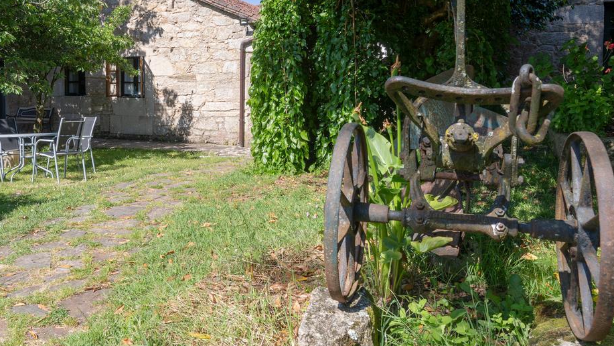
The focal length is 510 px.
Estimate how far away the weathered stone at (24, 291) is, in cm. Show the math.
Edges: (7, 296), (44, 286)
True size ≈ 24.9 cm
Size in pixels = sqrt((44 - 7)^2 + (296 - 286)^2) = 38 px
Depth = focal length * true size / size in pixels = 510 * 24.9 / 38 = 334.2 cm
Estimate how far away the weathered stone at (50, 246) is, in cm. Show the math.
Edges: (32, 249), (67, 244)
True size ≈ 30.1 cm
Size in pixels = sqrt((67 - 32)^2 + (249 - 244)^2) = 35 px
Depth = focal length * true size / size in pixels = 510 * 30.1 / 35 = 438.6 cm
